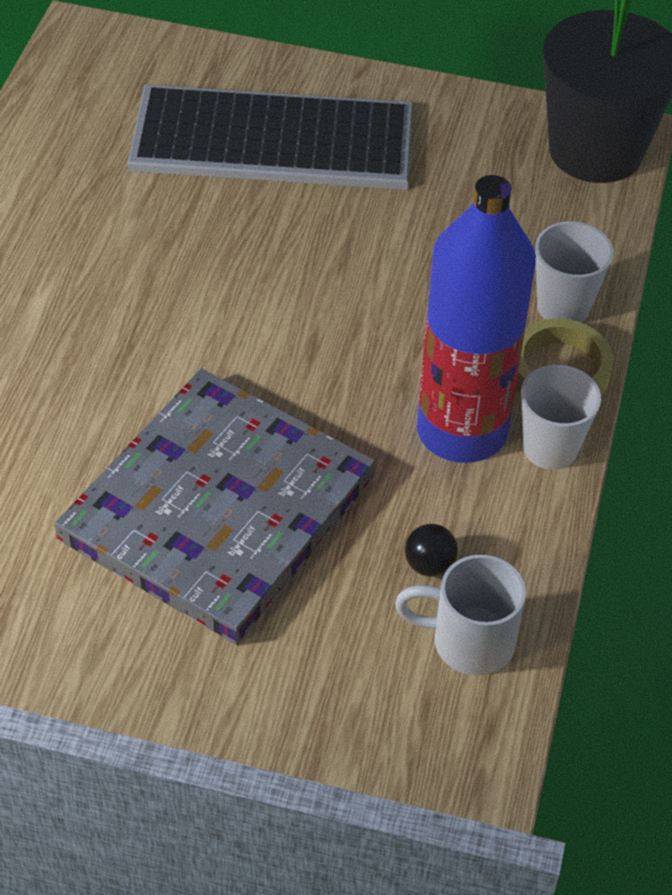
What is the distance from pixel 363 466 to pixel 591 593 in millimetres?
843

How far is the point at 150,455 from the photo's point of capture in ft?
5.23

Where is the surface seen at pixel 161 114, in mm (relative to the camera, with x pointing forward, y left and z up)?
(1904, 192, 366)

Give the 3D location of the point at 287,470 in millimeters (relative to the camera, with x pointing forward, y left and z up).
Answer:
(1587, 44, -21)

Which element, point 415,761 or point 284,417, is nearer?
point 415,761

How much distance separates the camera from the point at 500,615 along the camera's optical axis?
59.90 inches

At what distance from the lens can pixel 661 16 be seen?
10.254 ft

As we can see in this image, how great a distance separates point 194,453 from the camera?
1.60m

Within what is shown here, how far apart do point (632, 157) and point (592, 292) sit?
222 mm

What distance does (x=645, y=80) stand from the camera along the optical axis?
5.825ft

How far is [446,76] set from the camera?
197.6 centimetres

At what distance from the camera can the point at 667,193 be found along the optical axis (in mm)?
2839

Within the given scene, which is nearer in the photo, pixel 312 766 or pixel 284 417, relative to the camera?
pixel 312 766

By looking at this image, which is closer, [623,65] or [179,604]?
[179,604]

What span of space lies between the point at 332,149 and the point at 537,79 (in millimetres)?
1230

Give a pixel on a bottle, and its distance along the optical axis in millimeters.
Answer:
(475, 328), 1484 millimeters

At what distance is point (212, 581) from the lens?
1.51 m

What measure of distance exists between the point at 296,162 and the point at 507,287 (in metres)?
0.48
